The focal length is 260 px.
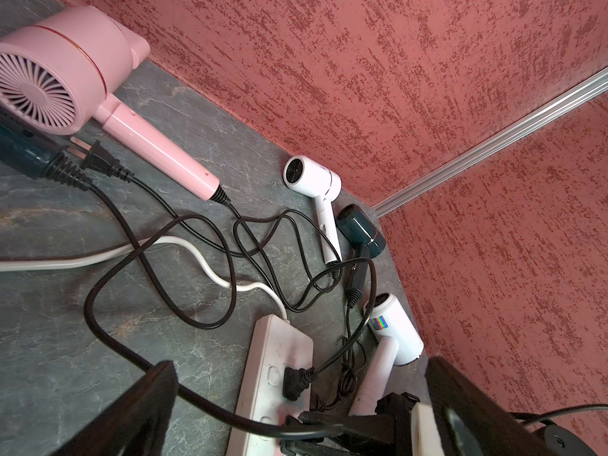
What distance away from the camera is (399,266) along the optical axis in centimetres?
85.9

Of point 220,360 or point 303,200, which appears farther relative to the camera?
point 303,200

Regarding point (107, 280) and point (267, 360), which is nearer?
point (107, 280)

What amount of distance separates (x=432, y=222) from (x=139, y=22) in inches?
32.80

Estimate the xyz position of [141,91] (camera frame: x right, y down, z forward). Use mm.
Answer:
(-214, -168, 332)

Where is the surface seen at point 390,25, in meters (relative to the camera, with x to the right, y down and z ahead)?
(0.141, -0.309, 0.417)

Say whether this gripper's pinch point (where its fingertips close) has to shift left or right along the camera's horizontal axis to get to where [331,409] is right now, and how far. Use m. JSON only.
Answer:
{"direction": "right", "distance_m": 0.038}

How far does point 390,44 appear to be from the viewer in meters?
0.442

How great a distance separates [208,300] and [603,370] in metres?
0.797

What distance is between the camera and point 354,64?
1.508 ft

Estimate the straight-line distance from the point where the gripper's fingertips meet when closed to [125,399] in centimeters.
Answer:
5.5

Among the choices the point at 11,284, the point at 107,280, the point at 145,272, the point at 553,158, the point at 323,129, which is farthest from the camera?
the point at 553,158

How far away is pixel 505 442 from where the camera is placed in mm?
61

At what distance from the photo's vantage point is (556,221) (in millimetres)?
635

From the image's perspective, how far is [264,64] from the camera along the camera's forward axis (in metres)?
0.431

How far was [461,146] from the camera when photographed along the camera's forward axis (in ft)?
2.449

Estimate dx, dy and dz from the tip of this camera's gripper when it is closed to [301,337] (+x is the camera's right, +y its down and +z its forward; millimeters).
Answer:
(-3, 78, 225)

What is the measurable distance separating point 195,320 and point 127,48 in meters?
0.279

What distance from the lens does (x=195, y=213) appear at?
1.007 feet

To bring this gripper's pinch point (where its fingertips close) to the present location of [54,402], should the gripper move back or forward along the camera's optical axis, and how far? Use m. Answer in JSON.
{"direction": "forward", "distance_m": 0.071}

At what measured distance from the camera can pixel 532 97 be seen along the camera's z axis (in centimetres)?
63.7

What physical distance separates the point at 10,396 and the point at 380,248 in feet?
1.874

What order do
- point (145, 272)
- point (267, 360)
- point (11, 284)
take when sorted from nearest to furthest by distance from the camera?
1. point (11, 284)
2. point (145, 272)
3. point (267, 360)

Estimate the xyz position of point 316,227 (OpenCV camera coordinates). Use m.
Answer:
(0.024, -0.002, 0.495)

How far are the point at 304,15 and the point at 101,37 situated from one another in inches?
10.71

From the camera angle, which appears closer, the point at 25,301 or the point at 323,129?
the point at 25,301

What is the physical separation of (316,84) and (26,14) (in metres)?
0.383
